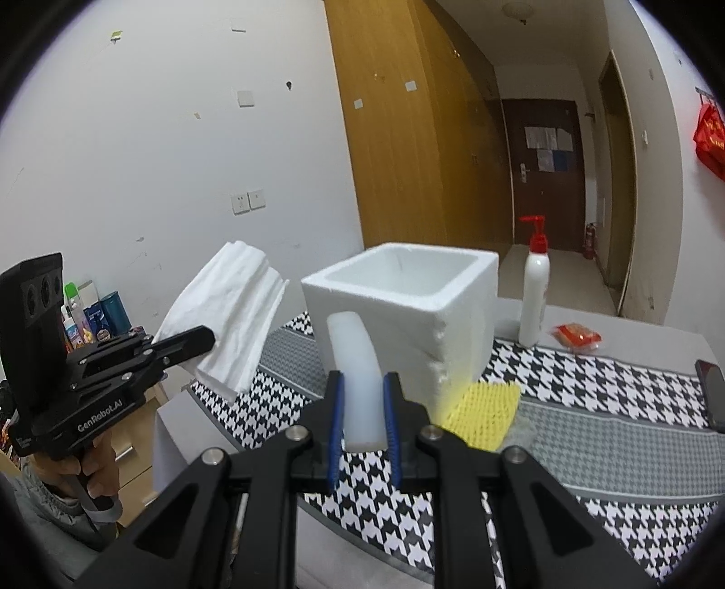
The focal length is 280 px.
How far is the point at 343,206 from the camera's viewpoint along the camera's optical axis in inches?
63.23

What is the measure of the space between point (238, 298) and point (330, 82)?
5.780 ft

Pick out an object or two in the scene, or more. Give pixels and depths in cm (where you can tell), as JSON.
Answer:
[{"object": "dark phone", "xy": [713, 394]}, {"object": "red packet", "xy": [578, 336], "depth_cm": 33.7}, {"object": "yellow foam net", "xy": [485, 416]}, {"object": "white styrofoam box", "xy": [408, 317], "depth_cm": 22.5}, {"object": "white foam bar", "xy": [357, 385], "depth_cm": 12.1}]

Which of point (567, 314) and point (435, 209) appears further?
point (435, 209)

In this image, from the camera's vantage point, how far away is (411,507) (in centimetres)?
20.6

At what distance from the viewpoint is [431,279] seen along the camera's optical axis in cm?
37.8

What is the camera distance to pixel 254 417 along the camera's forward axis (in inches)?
13.51

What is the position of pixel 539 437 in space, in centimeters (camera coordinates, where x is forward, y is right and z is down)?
(23.6, 19.5, 14.3)

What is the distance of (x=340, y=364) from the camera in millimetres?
131

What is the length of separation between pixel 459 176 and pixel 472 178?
0.297 m

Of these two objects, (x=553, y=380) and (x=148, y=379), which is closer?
(x=148, y=379)

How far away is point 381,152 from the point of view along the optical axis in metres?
1.420

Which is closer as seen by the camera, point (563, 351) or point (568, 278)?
point (563, 351)

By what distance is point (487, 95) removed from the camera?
1.995 meters

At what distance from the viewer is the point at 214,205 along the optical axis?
99.7 cm

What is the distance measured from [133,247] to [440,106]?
1.626 meters

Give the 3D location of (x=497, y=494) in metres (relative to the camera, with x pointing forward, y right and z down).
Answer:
(0.058, 0.038, 0.052)

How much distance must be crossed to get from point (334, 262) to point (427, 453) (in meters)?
1.597
